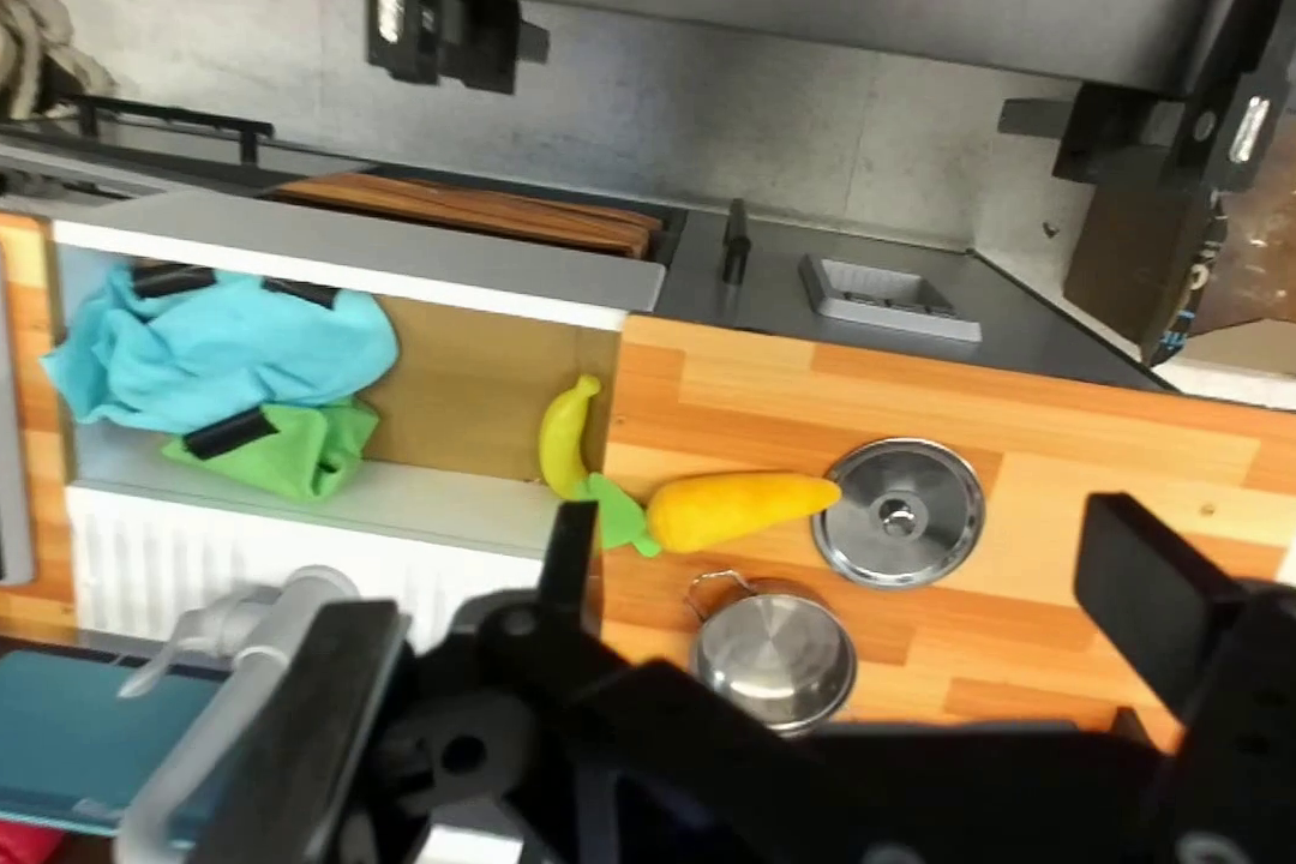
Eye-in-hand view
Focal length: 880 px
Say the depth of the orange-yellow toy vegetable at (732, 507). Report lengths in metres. 0.486 metres
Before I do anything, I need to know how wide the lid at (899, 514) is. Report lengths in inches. 3.3 inches
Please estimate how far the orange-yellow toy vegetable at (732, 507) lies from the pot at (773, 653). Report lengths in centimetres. 10.8 centimetres
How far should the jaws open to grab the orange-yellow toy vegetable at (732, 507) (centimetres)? 3.4 centimetres
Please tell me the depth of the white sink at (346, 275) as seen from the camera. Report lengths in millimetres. 536 millimetres
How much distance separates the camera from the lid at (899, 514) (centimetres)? 51.5 centimetres
